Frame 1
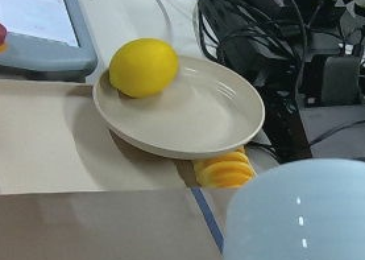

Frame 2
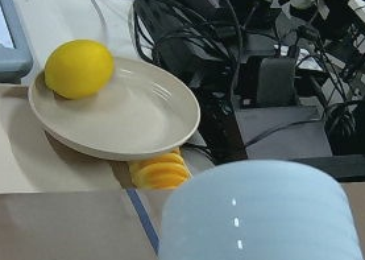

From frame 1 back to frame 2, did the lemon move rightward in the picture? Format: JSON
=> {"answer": "no"}
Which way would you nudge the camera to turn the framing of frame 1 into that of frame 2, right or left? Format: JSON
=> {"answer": "right"}
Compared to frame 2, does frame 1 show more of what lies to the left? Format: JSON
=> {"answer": "yes"}
